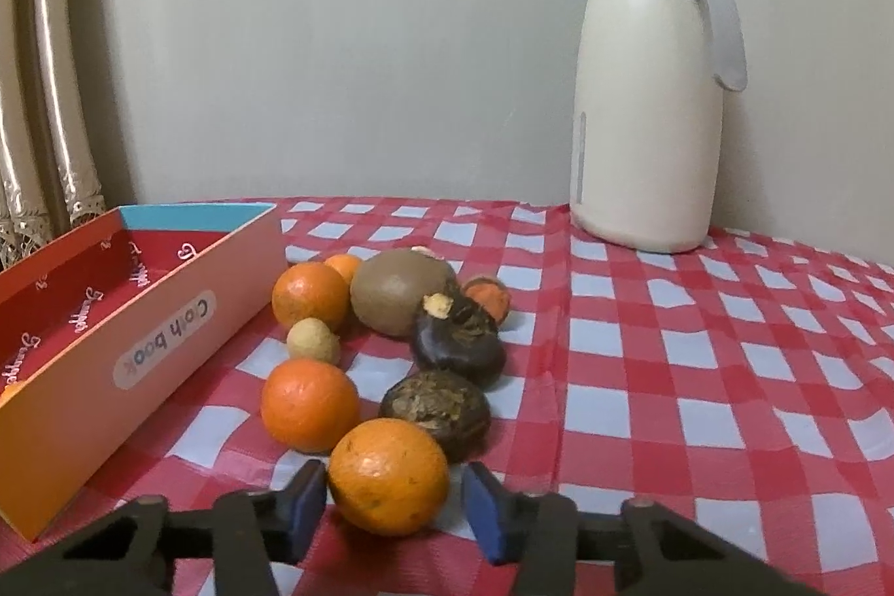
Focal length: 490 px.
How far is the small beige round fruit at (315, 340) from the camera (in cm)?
24.0
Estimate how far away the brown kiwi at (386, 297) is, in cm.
25.5
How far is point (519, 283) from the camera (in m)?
0.307
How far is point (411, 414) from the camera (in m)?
0.179
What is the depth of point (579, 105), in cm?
33.3
